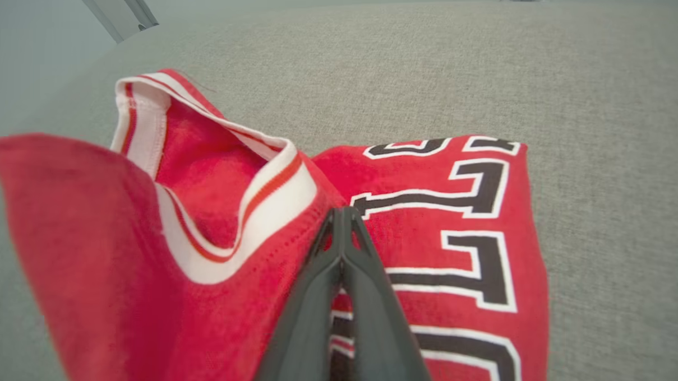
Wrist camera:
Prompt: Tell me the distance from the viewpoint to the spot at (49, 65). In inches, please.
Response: 21.5 inches

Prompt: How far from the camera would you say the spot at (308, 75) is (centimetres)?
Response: 23.0 centimetres

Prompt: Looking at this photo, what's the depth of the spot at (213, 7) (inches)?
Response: 26.3 inches

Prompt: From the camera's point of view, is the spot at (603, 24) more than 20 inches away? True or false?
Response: False

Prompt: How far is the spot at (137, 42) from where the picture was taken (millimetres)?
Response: 391 millimetres

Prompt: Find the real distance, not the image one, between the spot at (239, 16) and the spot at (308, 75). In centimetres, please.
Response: 19.8 centimetres

